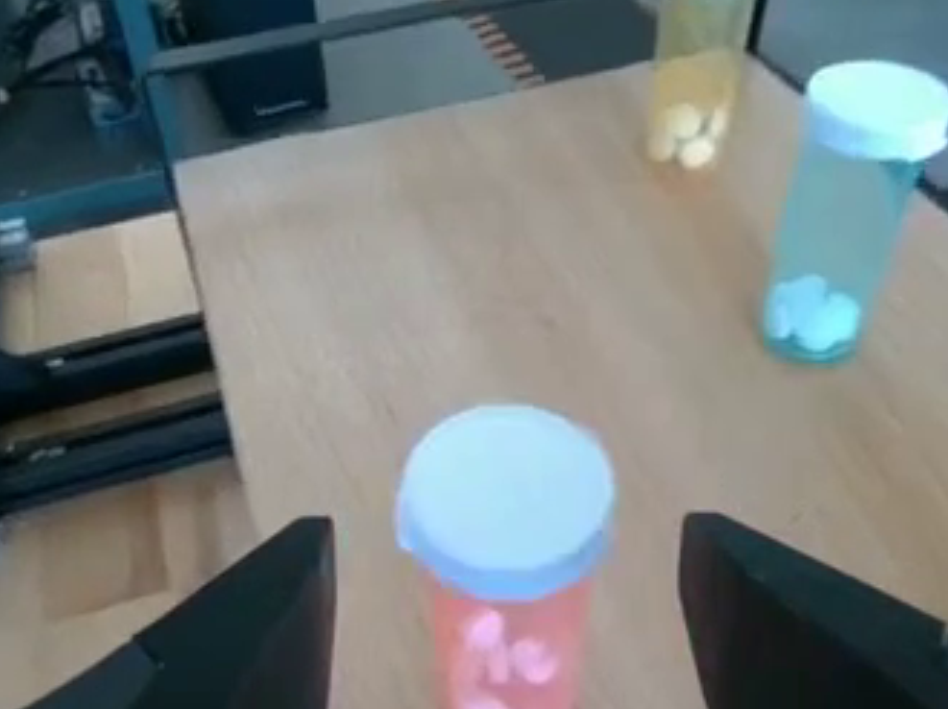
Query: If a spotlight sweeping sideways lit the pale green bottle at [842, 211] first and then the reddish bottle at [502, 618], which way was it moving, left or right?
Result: Left
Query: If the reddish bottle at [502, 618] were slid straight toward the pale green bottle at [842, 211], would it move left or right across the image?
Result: Right
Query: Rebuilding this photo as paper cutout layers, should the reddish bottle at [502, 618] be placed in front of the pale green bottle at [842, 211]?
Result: Yes
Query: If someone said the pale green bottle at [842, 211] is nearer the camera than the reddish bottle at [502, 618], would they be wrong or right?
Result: Wrong
